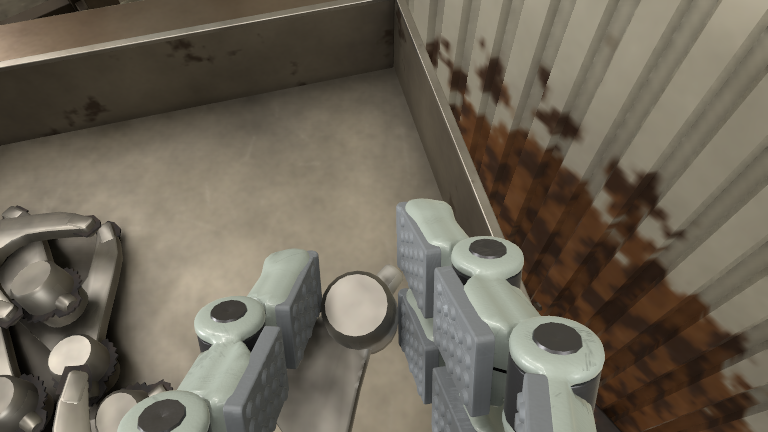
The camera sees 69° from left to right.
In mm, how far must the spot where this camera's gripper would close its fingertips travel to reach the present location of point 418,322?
17

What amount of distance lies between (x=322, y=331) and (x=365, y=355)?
0.01 metres

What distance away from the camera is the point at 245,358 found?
0.11m

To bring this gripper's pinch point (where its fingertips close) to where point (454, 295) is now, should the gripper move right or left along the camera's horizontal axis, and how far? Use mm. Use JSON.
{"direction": "right", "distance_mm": 19}

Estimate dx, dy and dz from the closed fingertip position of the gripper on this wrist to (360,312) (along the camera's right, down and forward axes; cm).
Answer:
(0.0, 0.5, 0.1)

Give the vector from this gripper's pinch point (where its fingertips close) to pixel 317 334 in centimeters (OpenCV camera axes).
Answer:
(-1.2, 1.2, 0.9)

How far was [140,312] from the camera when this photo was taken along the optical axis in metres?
0.26

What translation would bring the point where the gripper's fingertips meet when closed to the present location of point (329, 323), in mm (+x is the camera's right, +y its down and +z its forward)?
(-8, 8, 1)

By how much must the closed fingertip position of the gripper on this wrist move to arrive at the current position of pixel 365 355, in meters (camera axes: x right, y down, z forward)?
(0.001, 0.017, 0.006)

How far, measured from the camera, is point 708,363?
54.8 centimetres

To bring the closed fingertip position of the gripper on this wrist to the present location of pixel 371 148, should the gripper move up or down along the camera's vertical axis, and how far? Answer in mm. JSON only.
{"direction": "up", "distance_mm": 56}

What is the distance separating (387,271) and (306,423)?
0.04 m

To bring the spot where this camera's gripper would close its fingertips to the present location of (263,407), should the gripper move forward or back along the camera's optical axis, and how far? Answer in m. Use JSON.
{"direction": "back", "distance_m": 0.036}

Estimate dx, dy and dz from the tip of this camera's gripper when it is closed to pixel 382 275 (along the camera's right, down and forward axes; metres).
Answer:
(0.006, -0.003, 0.013)

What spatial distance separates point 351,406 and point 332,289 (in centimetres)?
3.0

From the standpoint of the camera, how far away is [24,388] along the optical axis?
217mm

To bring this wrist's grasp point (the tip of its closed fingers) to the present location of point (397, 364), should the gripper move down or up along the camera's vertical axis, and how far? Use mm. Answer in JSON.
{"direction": "down", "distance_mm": 45}

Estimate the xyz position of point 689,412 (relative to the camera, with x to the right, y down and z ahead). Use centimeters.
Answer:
(33.0, 21.3, 60.8)

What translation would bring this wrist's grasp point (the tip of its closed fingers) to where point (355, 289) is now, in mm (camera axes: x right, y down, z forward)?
(-1, -1, 3)

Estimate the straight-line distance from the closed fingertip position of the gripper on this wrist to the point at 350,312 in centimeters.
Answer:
0.6
